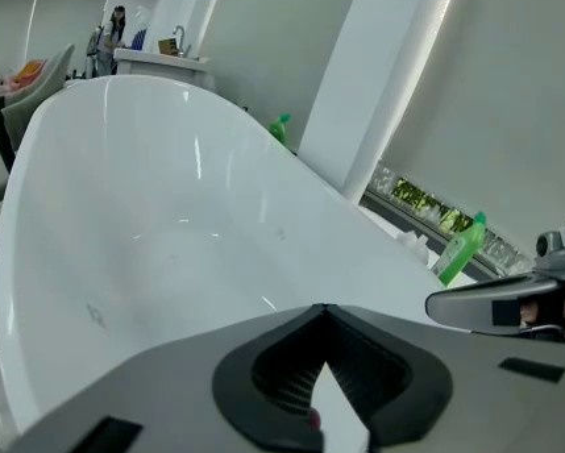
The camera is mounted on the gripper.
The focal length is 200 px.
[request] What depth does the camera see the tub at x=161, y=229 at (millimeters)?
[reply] 745 millimeters.
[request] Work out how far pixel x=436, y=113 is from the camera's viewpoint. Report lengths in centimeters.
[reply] 40.6 centimeters.
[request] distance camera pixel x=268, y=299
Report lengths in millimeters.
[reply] 640 millimeters.
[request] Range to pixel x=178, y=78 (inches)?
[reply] 32.8 inches.
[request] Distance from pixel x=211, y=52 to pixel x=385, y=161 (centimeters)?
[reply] 144.4 centimeters.
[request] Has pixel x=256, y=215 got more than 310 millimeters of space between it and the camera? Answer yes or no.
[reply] Yes.
